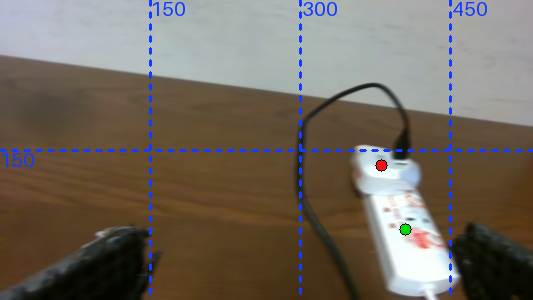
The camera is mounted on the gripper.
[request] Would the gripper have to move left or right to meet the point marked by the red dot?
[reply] Right
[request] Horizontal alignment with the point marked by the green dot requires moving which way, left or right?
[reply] Right
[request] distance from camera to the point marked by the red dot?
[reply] About 13.4 inches
